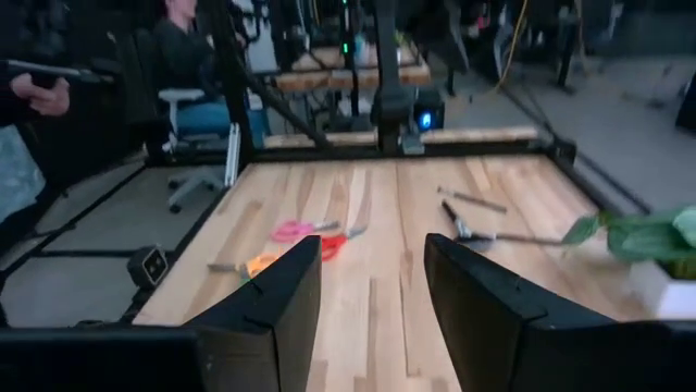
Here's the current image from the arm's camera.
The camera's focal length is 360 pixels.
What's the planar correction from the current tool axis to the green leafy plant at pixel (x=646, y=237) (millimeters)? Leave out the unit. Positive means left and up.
(-315, -123)
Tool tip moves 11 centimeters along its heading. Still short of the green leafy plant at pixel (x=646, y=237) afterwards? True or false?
True
